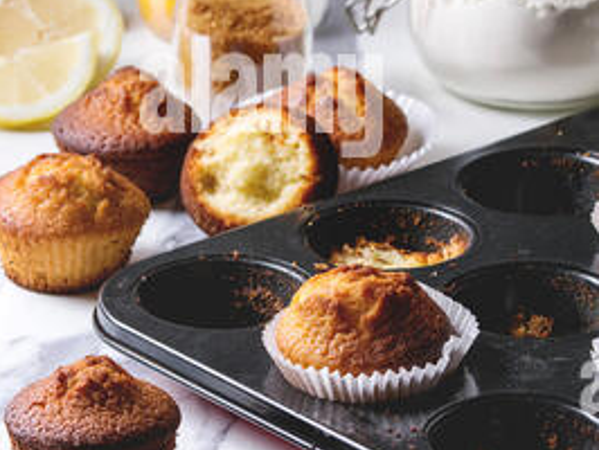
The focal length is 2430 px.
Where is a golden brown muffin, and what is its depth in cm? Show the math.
Pixel: (361, 322)
Endpoints: (278, 322), (449, 322)
Apparent span = 449 - 278 = 171 px
Actual span ≈ 6.3 cm
Depth = focal length * actual span / apparent span = 2430 * 6.3 / 171 = 89.5 cm
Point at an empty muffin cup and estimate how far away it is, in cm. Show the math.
Pixel: (388, 235)
Endpoints: (305, 232), (471, 237)
Apparent span = sqrt((471 - 305)^2 + (237 - 232)^2) = 166 px
Actual span ≈ 6.9 cm
Depth = focal length * actual span / apparent span = 2430 * 6.9 / 166 = 101.0 cm
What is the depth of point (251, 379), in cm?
89.6
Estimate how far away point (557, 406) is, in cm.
87.8
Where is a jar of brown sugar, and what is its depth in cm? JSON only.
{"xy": [242, 19], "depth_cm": 113.8}
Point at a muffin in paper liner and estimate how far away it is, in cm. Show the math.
Pixel: (390, 376)
Endpoints: (291, 383), (474, 343)
Apparent span = sqrt((474 - 291)^2 + (383 - 343)^2) = 187 px
Actual span ≈ 6.8 cm
Depth = focal length * actual span / apparent span = 2430 * 6.8 / 187 = 88.4 cm
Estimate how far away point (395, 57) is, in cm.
123.1
